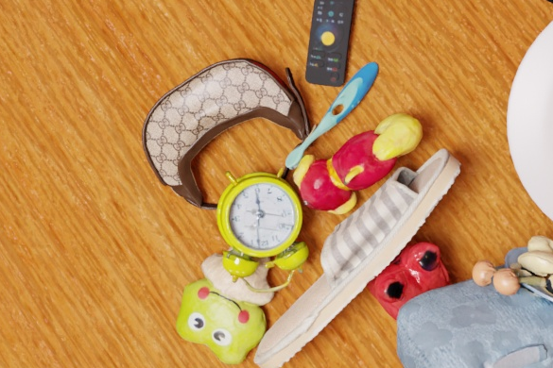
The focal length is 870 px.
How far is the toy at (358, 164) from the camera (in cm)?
80.2
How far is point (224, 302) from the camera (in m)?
0.836
